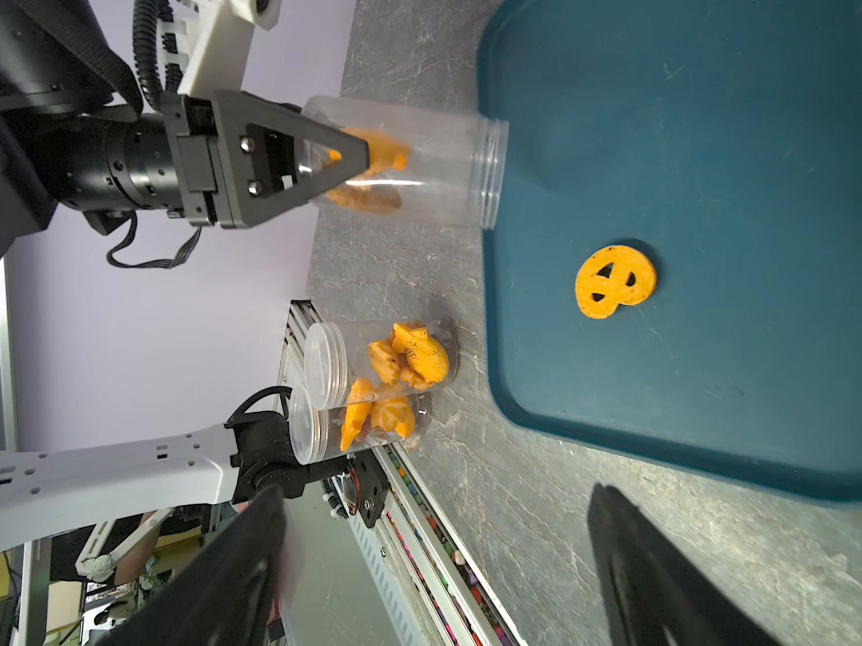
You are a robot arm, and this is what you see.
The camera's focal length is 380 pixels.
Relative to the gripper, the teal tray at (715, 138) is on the right.
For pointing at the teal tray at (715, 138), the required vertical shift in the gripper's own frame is up.
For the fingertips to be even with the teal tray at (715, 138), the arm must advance 15 centimetres.
